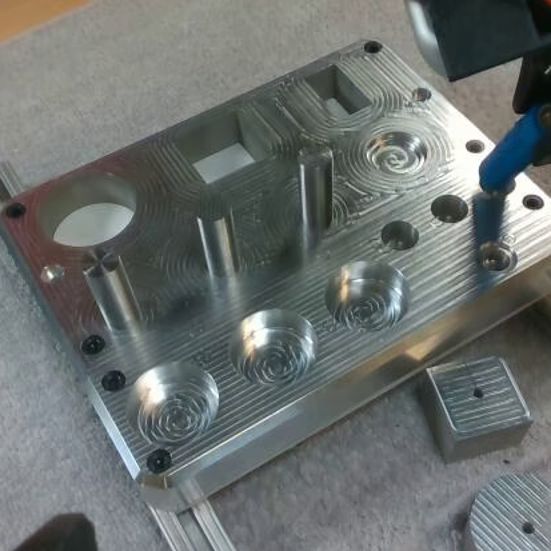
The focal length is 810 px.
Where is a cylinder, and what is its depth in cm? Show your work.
Pixel: (108, 284)
Opposite edges: (96, 302), (130, 284)
Apparent size = √((130 - 96)² + (302 - 284)²) = 38 px
Physical size ≈ 1.7 cm
Distance = focal length × physical size / apparent size = 810 × 1.7 / 38 = 36.2 cm
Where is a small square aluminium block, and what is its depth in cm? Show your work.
Pixel: (479, 415)
Opposite edges: (428, 418), (519, 393)
Apparent size = √((519 - 428)² + (418 - 393)²) = 94 px
Physical size ≈ 4.5 cm
Distance = focal length × physical size / apparent size = 810 × 4.5 / 94 = 38.8 cm
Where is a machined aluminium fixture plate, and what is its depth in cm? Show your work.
Pixel: (295, 262)
Opposite edges: (70, 350), (478, 131)
Apparent size = √((478 - 70)² + (350 - 131)²) = 463 px
Physical size ≈ 24.0 cm
Distance = focal length × physical size / apparent size = 810 × 24.0 / 463 = 42.0 cm
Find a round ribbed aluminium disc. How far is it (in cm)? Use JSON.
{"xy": [520, 519], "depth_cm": 35.4}
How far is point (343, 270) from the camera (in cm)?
39.4
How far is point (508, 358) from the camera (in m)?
0.43
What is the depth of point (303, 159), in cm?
37.4
